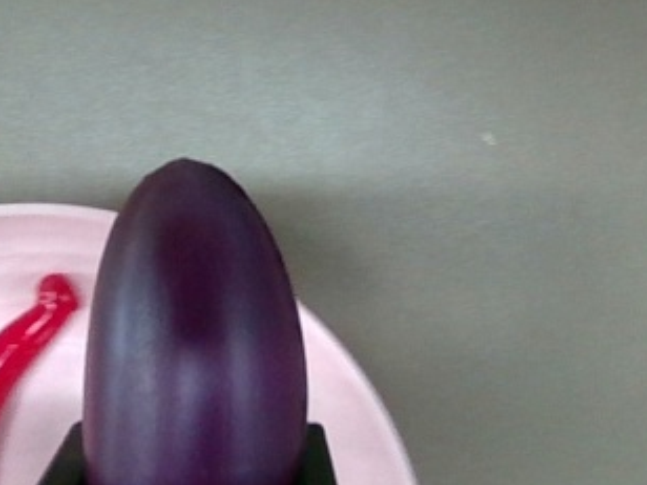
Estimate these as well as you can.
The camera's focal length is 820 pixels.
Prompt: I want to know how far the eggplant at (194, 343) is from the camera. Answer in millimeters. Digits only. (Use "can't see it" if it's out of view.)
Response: 121

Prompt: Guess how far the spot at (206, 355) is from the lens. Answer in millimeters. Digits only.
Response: 121

